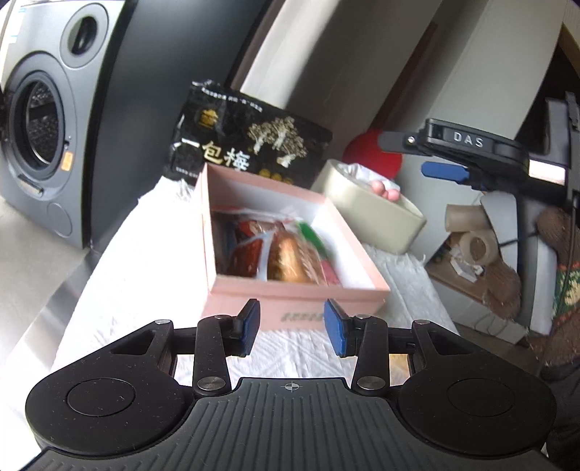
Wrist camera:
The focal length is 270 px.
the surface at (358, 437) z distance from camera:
44 millimetres
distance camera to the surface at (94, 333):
165 millimetres
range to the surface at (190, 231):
320 millimetres
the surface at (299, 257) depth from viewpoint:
279 millimetres
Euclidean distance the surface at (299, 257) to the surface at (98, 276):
203 millimetres
